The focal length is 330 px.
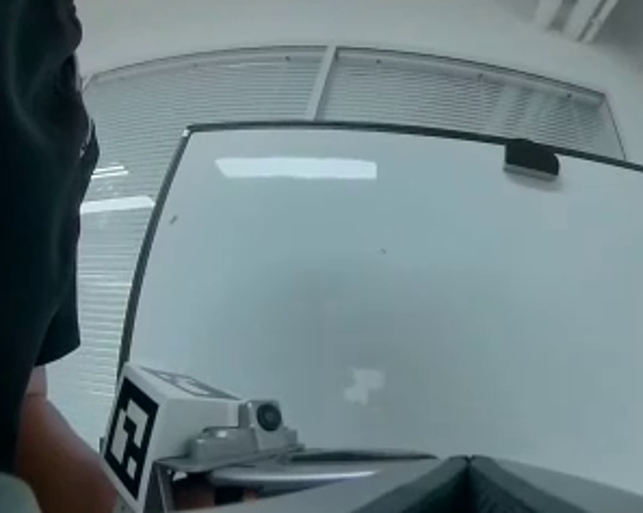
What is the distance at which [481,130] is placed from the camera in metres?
1.007

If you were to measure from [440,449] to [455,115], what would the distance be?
1.057 metres

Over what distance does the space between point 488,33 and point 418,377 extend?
1.463 meters

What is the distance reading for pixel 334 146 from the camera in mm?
636

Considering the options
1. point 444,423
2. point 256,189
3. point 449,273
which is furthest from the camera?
point 256,189

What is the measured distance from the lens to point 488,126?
1011 millimetres

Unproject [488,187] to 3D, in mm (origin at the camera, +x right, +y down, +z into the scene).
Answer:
(294, -137, 544)

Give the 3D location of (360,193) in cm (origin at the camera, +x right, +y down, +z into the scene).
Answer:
(6.4, -11.0, 58.3)

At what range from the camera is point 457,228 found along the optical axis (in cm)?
52.3

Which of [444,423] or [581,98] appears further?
[581,98]

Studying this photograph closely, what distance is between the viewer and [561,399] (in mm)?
372

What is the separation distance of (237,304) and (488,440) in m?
0.434

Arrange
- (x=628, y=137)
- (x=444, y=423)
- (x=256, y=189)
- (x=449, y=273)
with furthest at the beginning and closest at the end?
(x=628, y=137)
(x=256, y=189)
(x=449, y=273)
(x=444, y=423)

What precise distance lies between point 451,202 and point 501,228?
10.1cm

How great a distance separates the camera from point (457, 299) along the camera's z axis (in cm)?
47.3

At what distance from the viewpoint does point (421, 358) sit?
450 mm

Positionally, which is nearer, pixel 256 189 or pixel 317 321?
pixel 317 321

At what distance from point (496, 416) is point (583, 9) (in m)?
1.698

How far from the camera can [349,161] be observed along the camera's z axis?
0.615 metres

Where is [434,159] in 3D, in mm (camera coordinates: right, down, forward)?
(200, -189, 589)

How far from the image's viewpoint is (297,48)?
49.05 inches

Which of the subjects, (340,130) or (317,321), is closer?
(317,321)

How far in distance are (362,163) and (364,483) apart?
0.578 meters
